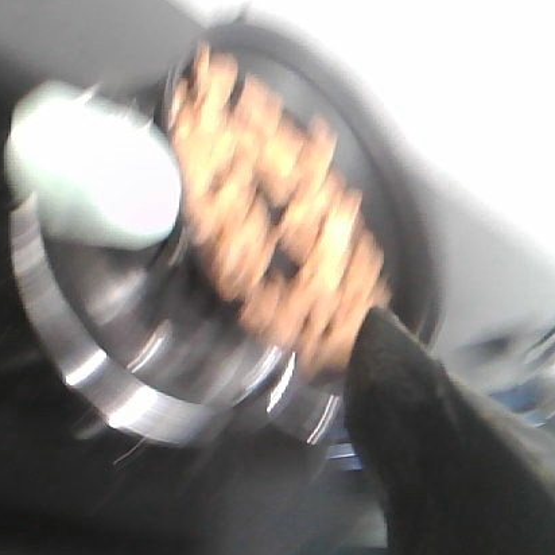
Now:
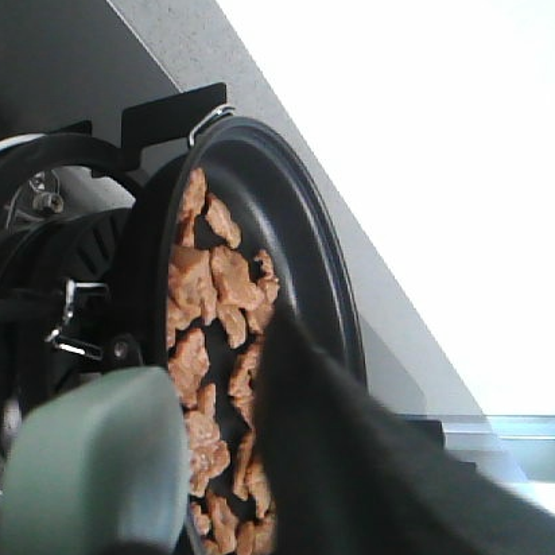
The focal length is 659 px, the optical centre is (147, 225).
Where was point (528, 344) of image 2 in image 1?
out of view
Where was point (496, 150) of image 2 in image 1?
out of view
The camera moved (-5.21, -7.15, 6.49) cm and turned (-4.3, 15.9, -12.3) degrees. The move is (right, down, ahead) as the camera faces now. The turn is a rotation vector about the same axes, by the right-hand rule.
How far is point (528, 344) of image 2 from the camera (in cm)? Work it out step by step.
Match in image 1: out of view, so can't triangulate
Depth by eye ≈ 83.8 cm
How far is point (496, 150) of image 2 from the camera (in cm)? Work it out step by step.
Match in image 1: out of view, so can't triangulate
Depth by eye ≈ 52.3 cm
